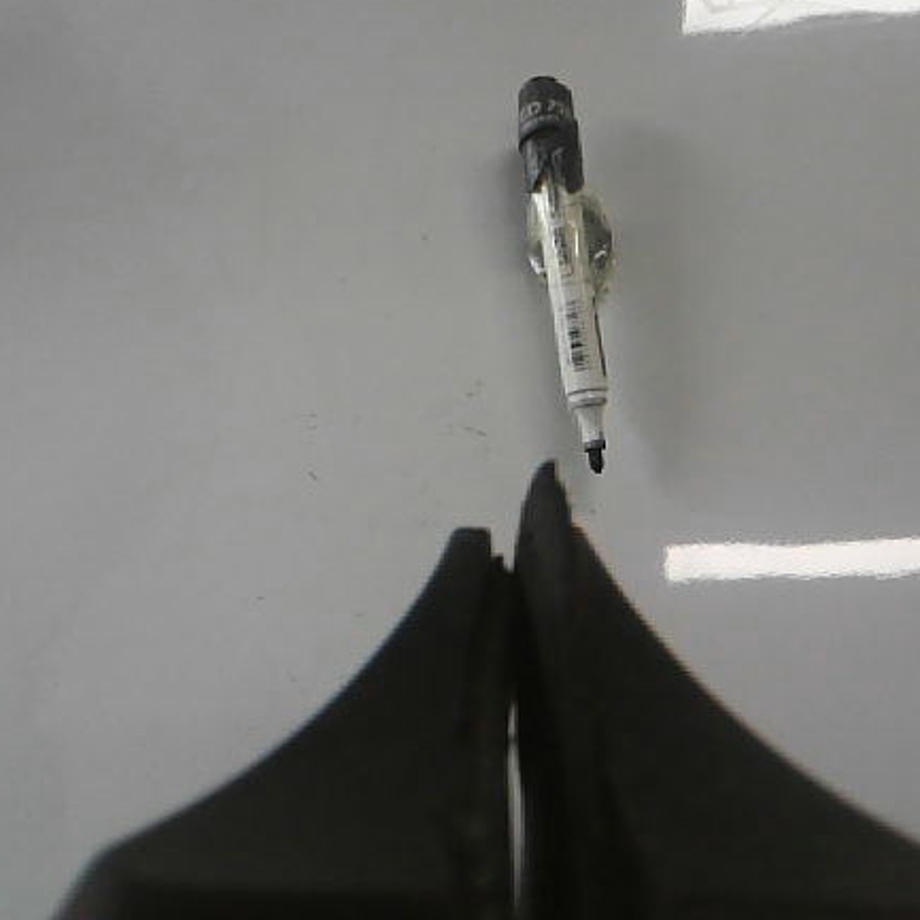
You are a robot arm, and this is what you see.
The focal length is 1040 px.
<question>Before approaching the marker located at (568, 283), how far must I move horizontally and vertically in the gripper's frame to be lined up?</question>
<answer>Move the gripper 1.9 centimeters to the right and 2.3 centimeters down.</answer>
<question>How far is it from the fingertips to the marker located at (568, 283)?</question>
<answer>The gap is 23.8 centimeters.</answer>
